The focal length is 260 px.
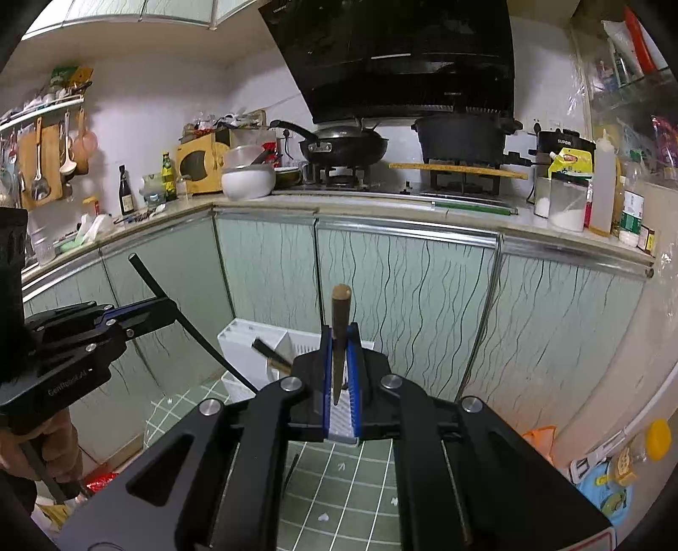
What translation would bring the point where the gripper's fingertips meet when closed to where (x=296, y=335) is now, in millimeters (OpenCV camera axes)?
(-63, 64, 267)

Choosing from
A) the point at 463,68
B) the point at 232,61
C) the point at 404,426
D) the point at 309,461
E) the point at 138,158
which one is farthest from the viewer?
the point at 232,61

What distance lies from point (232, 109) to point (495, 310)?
5.666 ft

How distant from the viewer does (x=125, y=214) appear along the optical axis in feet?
3.028

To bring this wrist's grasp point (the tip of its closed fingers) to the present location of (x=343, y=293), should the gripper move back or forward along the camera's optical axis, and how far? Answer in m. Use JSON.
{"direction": "back", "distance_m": 0.033}

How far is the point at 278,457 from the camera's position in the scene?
0.051 meters

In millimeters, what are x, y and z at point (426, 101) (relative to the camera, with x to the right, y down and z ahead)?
(350, -662, 814)

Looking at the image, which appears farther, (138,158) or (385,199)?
(138,158)

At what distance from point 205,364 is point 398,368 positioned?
76.6 centimetres

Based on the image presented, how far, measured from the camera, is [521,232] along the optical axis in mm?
421

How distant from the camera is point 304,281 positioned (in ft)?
2.494

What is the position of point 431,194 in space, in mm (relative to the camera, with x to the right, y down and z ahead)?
(252, -202, 636)

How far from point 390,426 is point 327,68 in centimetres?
114.4

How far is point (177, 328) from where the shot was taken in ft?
2.624

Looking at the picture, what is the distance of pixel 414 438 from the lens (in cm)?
5.5

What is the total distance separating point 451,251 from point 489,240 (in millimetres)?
89

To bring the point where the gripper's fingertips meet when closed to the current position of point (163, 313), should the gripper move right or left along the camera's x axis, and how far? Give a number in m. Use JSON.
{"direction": "left", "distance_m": 0.117}

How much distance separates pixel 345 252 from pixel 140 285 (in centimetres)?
65.1

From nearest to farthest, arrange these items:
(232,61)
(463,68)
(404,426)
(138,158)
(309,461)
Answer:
(404,426), (309,461), (463,68), (138,158), (232,61)

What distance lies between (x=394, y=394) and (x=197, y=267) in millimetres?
941

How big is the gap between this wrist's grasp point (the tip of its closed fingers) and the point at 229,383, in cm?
34.5

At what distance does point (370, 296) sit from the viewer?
0.666 m

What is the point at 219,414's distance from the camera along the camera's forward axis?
63 mm

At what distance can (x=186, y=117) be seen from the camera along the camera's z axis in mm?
1096

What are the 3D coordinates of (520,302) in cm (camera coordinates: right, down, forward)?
(39.6, 6.8, 45.5)

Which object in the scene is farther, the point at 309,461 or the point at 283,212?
the point at 283,212

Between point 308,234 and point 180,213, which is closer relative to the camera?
point 308,234
